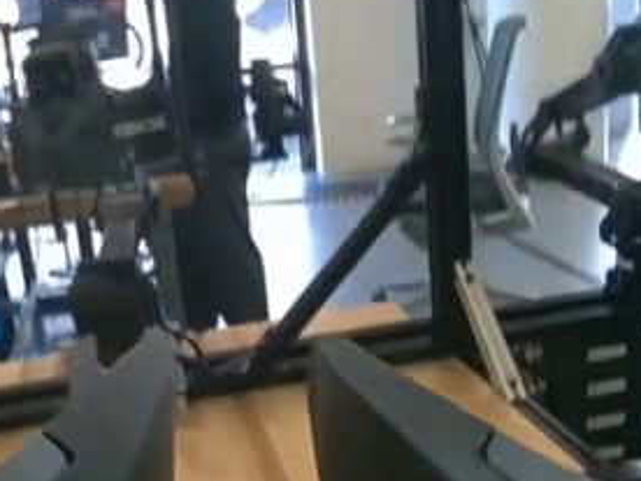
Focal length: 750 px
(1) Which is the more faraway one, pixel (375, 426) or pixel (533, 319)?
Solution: Pixel (533, 319).
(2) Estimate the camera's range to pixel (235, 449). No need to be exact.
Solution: Approximately 693 mm.
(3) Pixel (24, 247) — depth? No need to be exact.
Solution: Approximately 2660 mm.
